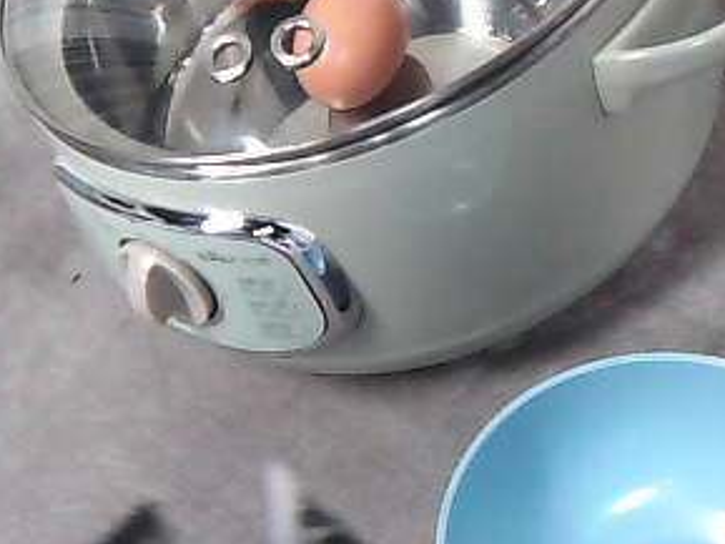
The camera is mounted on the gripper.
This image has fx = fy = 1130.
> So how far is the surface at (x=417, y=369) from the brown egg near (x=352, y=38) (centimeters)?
13
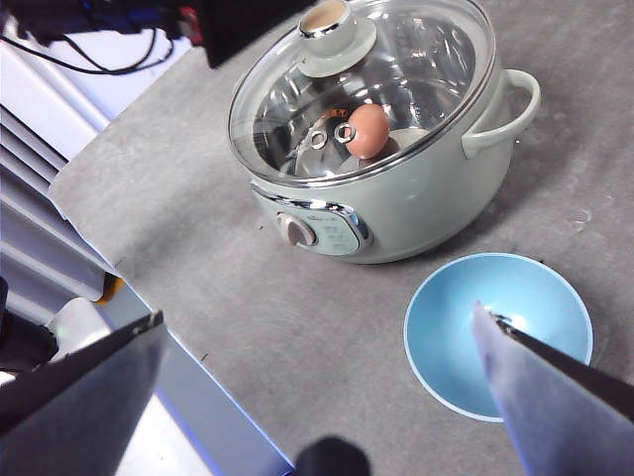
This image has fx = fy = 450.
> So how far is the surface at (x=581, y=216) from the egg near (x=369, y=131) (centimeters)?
20
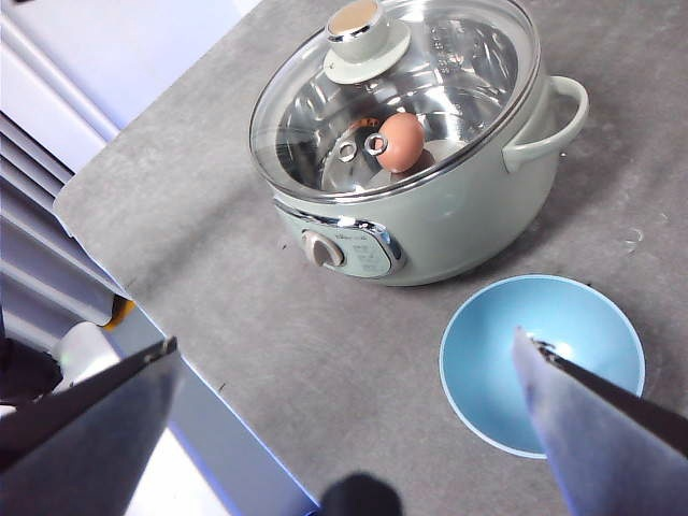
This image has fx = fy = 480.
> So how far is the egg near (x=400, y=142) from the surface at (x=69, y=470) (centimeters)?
37
